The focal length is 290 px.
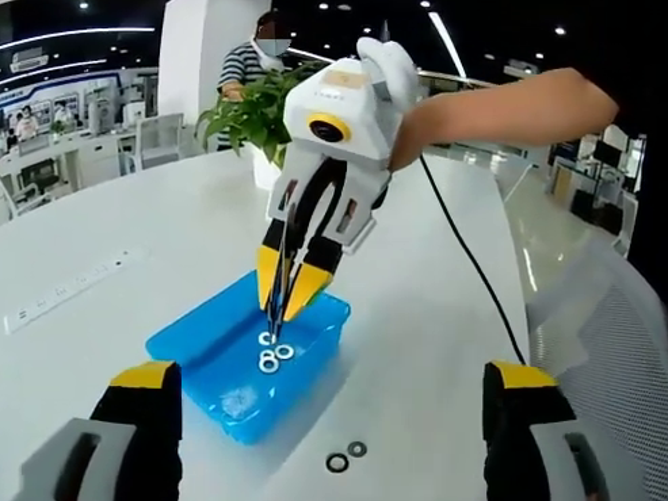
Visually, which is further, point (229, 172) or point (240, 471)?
point (229, 172)

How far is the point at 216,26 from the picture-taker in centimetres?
221.6

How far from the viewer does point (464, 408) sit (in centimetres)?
23.0

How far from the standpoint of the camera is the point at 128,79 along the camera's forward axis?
12.096 ft

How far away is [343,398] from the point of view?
24.1cm

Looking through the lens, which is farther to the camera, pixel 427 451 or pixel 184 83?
pixel 184 83

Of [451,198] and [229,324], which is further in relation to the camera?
[451,198]

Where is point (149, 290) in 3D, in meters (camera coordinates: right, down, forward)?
(-0.253, 0.058, 0.333)

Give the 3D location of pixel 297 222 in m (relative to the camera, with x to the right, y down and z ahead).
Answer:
(-0.027, -0.021, 0.213)

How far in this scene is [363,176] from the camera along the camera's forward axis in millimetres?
202

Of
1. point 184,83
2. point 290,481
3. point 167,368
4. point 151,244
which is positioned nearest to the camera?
point 167,368

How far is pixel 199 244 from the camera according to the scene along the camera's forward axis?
45.7cm

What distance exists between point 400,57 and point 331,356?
27.2cm

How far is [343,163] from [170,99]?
359.5 centimetres

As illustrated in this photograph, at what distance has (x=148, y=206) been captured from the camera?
58.0 centimetres

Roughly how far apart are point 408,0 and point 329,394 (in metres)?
4.53

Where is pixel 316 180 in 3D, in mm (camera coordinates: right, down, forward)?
(-14, -54, 218)

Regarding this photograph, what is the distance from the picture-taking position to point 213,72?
2.47 m

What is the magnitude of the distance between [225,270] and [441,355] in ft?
1.03

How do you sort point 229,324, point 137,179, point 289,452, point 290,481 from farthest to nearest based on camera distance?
1. point 137,179
2. point 229,324
3. point 289,452
4. point 290,481

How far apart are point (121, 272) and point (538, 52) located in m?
5.64

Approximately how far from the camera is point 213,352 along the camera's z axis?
0.27m

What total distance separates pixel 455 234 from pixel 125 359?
2.027 feet
